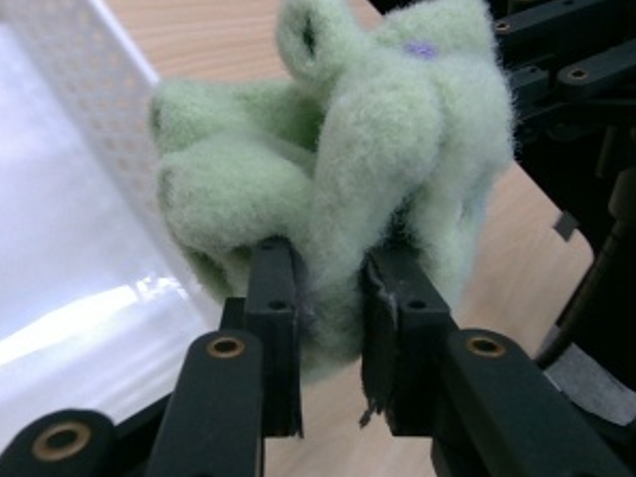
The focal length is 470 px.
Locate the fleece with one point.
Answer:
(339, 185)

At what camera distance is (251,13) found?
1.421 ft

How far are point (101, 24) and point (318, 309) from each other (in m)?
0.200

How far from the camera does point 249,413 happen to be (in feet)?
0.178

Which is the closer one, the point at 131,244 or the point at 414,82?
the point at 414,82

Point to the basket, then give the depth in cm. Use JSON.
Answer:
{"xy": [91, 80], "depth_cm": 24.2}

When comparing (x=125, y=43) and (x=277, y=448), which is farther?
(x=277, y=448)

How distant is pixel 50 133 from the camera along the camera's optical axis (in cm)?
26.1

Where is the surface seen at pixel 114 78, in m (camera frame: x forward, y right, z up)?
(0.226, -0.102, 0.081)

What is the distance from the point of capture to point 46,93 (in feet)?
0.894

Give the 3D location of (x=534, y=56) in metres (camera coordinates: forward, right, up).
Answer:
(0.175, 0.079, 0.067)

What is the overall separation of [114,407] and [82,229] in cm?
9.6

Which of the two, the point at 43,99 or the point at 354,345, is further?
the point at 43,99

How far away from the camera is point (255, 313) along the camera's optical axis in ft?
0.234

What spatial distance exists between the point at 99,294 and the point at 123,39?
0.411 ft

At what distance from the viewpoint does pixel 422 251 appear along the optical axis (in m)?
0.094

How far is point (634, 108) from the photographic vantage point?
0.136 meters

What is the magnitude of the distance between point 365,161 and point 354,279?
0.025 metres

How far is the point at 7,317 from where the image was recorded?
20.3 centimetres
